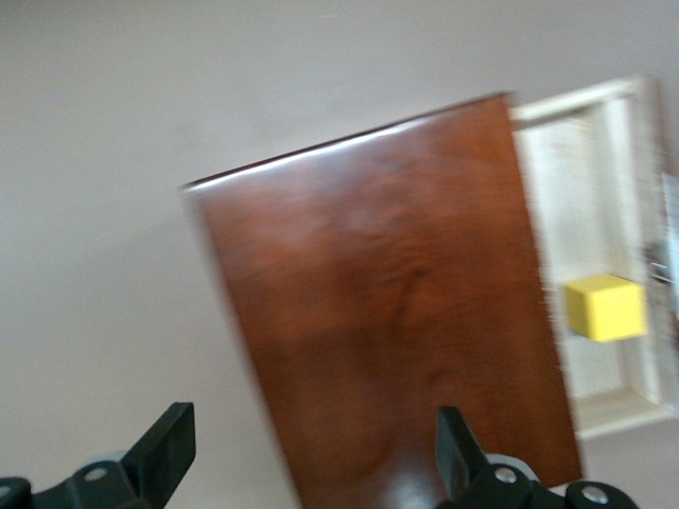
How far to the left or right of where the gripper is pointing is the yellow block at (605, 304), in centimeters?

Right: 25.7cm

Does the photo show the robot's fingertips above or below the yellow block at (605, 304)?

Below

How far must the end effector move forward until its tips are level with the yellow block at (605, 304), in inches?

Around 8.7in

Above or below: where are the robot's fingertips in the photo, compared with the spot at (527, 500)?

Above

